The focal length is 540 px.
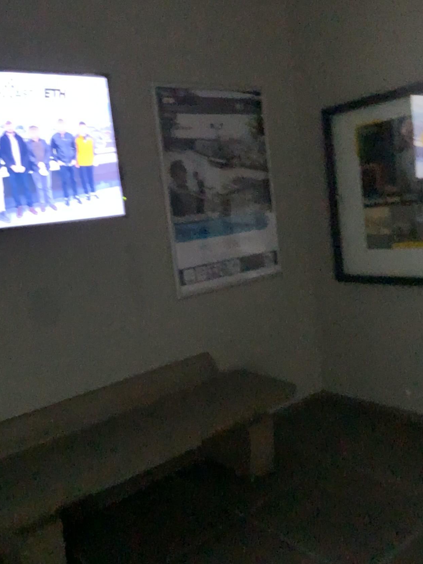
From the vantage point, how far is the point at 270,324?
362 cm

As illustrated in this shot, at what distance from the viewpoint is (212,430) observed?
8.52 feet

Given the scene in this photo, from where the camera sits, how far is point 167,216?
305 centimetres

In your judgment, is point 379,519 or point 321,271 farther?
point 321,271

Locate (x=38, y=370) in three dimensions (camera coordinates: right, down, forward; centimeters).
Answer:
(-84, 42, 262)

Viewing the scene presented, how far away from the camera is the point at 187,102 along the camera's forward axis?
3.11 m

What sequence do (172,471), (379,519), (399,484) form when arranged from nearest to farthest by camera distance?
(379,519) < (399,484) < (172,471)

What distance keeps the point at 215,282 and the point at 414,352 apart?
1.28m

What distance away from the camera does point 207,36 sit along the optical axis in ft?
10.5

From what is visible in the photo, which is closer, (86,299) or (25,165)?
(25,165)

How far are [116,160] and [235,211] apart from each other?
882mm

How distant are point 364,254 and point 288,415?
3.90 ft

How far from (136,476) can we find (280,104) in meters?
2.46

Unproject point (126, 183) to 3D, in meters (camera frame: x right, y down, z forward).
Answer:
(-0.45, -0.53, 2.86)

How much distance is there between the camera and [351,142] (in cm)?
335

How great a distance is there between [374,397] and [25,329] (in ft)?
7.44

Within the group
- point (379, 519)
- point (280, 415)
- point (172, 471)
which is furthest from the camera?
point (280, 415)

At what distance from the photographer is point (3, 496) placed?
7.01ft

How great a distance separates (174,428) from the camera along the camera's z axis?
101 inches

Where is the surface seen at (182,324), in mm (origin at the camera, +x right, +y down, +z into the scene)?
(-169, 248, 3150)

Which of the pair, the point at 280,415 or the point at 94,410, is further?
the point at 280,415

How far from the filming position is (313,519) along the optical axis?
2.51 m

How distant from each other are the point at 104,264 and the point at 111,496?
1213mm
